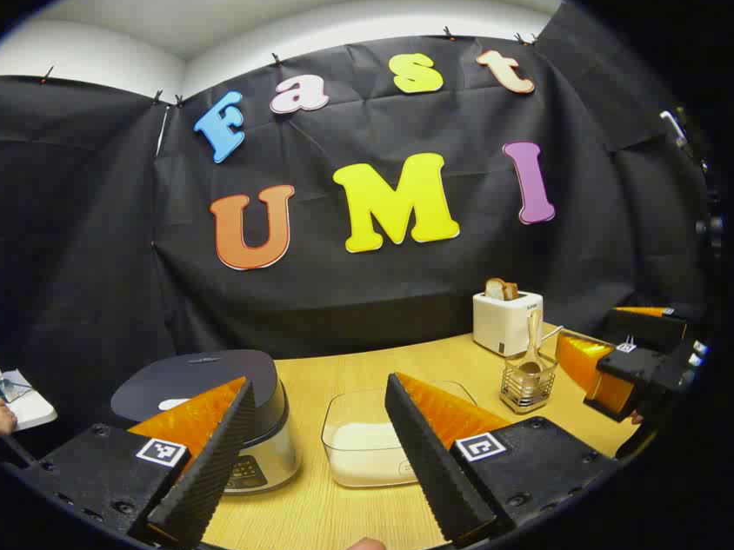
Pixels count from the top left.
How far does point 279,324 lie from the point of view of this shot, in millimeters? Its depth is about 793 mm.
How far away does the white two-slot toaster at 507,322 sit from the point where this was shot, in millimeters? Its depth is about 537 mm.
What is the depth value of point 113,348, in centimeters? I'd estimate 60.2 cm.
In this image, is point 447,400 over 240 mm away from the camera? Nope
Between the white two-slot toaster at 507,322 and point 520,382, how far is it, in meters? It's about 0.219 m.
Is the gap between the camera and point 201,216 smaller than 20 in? Nope
